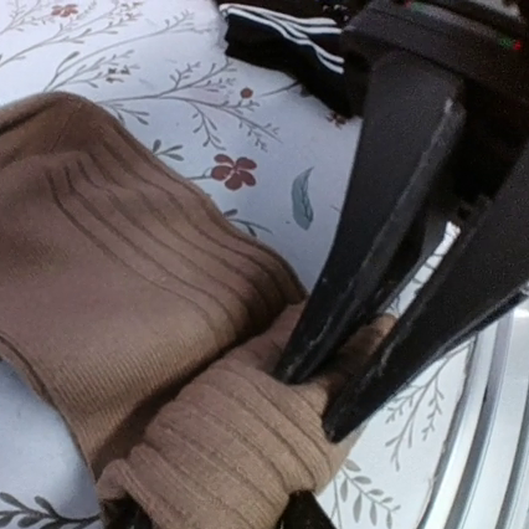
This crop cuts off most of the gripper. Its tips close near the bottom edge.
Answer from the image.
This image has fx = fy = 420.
Seen from the gripper's frame, the fingertips reach the brown knit at pixel 91,266 by moving 0.034 m left, 0.047 m up and 0.037 m forward.
